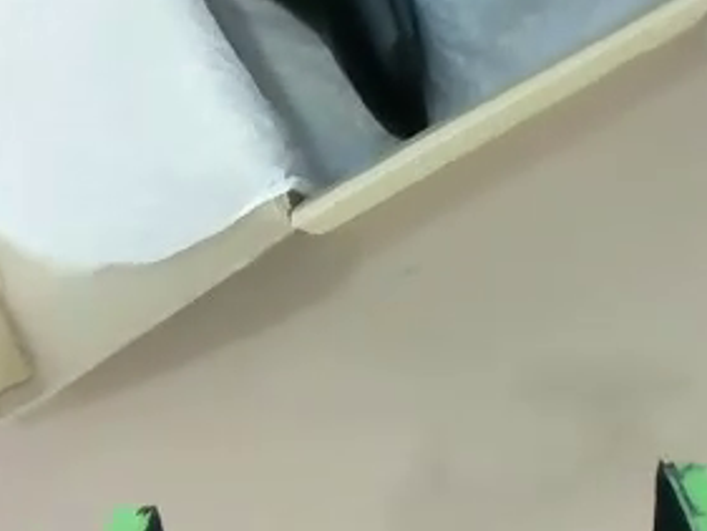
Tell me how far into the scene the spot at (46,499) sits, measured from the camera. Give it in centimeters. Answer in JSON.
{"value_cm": 50.4}
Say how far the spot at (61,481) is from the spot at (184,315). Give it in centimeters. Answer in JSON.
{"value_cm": 12.7}
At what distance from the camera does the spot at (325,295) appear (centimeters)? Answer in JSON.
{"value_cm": 46.6}
